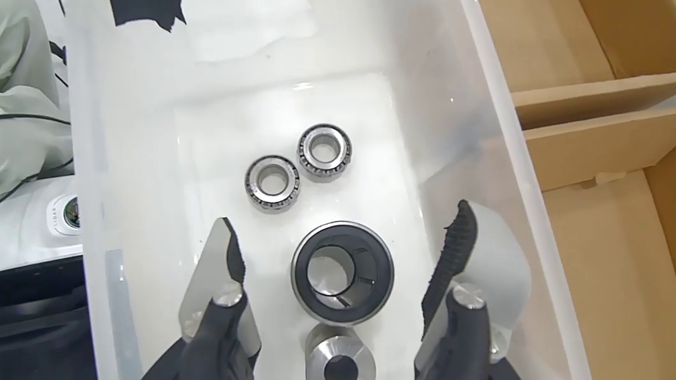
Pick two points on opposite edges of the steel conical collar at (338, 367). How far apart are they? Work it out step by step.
True size ≈ 3.7 cm
Edges: (305, 367), (375, 367)
Size in the image = 375 - 305 = 70 px
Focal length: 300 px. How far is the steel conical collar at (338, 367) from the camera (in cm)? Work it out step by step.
Distance from the camera = focal length · true size / size in the image = 300 · 3.7 / 70 = 15.9 cm
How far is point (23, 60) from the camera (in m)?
0.46
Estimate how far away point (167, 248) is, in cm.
20.3
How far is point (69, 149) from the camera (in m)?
0.51
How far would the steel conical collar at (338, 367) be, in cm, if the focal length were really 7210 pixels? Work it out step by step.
Distance from the camera = focal length · true size / size in the image = 7210 · 3.7 / 70 = 381.1 cm
